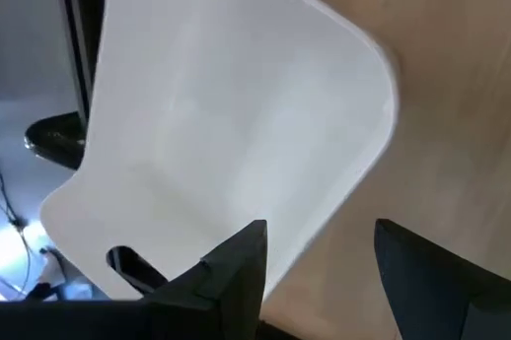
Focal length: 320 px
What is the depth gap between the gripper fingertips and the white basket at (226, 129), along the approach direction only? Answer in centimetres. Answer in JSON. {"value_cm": 11.0}
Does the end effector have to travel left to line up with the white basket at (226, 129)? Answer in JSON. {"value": true}
